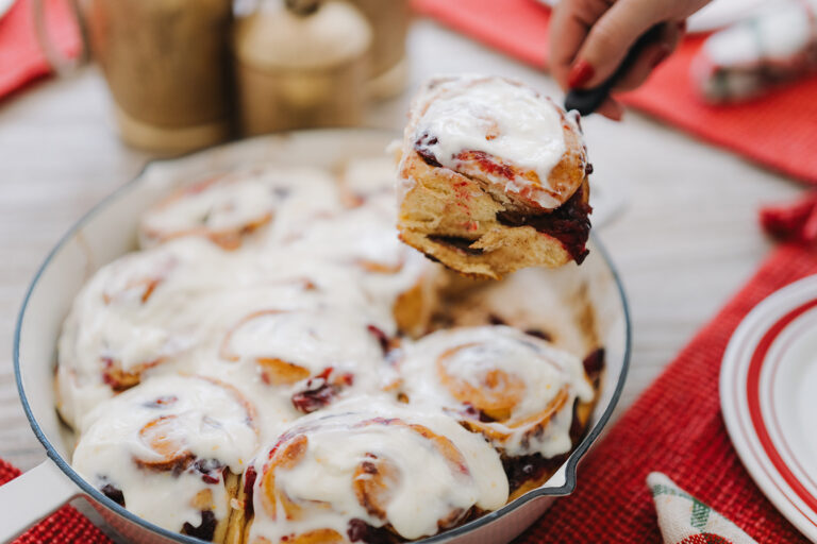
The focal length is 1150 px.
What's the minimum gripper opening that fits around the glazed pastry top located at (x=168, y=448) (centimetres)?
7.2 centimetres.

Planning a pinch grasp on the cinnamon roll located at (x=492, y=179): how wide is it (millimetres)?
82 millimetres.

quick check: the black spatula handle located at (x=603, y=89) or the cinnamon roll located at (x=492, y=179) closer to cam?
The cinnamon roll.

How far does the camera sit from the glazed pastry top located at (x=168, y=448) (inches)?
17.5 inches.

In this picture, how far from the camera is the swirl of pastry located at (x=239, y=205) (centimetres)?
56.9 centimetres.

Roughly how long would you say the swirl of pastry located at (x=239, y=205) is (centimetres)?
9.9 centimetres.

